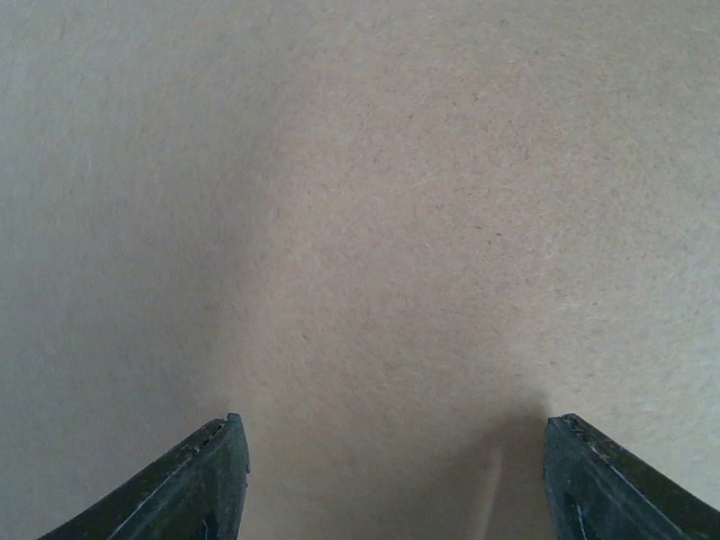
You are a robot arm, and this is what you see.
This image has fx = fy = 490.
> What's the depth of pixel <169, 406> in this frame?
About 10.8 cm.
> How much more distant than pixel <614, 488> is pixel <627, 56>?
4.1 cm, approximately.
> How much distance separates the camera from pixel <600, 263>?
Looks like 9.9 cm.
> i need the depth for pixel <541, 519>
9.5 cm from the camera.
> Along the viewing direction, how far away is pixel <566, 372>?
Its depth is about 9.7 cm.
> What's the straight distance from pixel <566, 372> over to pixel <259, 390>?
About 6.4 cm apart.
